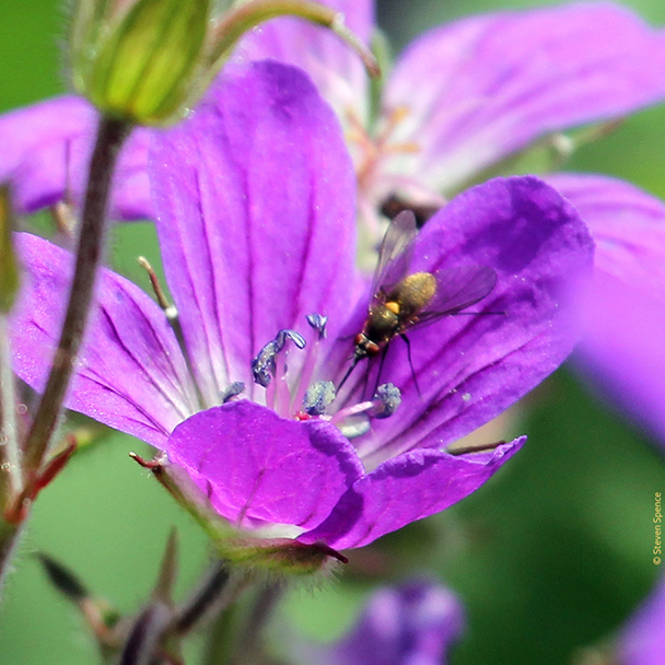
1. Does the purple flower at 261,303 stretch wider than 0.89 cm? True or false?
True
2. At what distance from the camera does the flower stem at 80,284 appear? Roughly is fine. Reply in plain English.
About 6 cm.
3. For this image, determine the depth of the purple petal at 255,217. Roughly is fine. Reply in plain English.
The purple petal at 255,217 sits about 8 cm away.
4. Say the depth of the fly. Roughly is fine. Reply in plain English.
Close to 8 cm.
